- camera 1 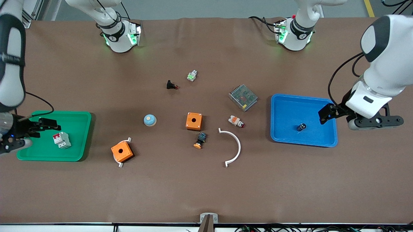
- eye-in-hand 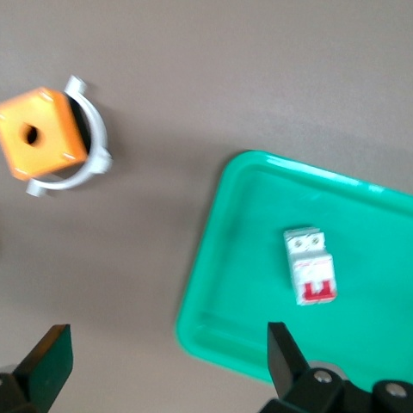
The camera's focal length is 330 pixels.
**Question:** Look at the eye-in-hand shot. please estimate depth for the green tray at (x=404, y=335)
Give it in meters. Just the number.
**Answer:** 0.395

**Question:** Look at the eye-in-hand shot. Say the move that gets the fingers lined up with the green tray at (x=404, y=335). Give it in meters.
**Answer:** 0.268 right / 0.119 down

